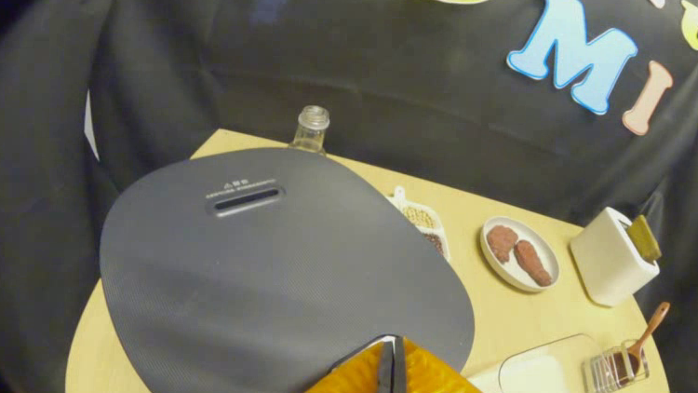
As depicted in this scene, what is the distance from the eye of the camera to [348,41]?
0.531 m

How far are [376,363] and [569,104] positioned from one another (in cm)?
79.9

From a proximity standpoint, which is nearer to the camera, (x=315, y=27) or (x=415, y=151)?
(x=315, y=27)

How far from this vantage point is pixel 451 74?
567mm

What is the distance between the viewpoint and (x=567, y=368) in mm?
331

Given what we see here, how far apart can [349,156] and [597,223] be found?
662 millimetres

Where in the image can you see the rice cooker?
(262, 270)

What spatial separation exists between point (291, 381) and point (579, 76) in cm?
84.3

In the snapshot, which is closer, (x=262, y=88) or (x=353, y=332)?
(x=353, y=332)

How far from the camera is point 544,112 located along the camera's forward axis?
0.601 metres

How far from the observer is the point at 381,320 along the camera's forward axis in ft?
0.510

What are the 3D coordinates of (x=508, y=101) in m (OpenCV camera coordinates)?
(0.366, -0.262, 0.597)

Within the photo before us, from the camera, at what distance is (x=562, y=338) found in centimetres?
38.9

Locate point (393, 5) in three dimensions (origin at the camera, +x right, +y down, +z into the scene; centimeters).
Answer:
(6.8, -43.3, 47.1)

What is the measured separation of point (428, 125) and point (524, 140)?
10.57 inches

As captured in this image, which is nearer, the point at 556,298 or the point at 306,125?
the point at 306,125

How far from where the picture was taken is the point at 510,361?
34.3 centimetres

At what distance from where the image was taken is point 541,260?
55.5 centimetres
